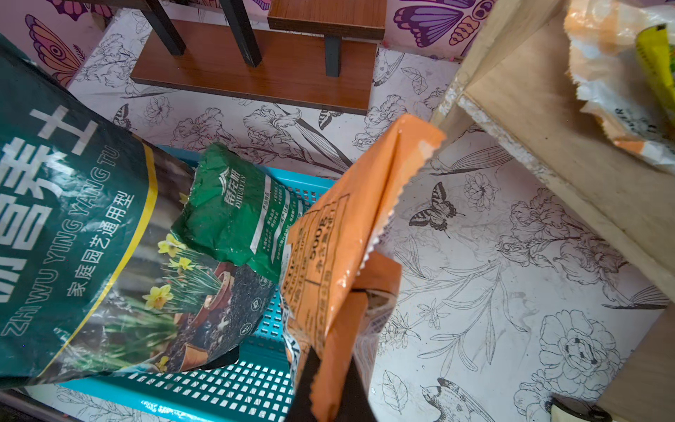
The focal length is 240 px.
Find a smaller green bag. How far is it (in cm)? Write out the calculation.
Location: (240, 214)
Edge pixels: (222, 261), (260, 170)
Apparent size = √((260 − 222)² + (261 − 170)²) = 99 px
True size ≈ 10.6 cm
Distance = focal length × true size / apparent size = 240 × 10.6 / 99 = 25.7 cm
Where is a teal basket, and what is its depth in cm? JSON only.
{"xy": [244, 391], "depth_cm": 27.1}
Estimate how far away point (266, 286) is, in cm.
31.3
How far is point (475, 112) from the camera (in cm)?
20.1
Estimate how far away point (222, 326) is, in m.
0.269
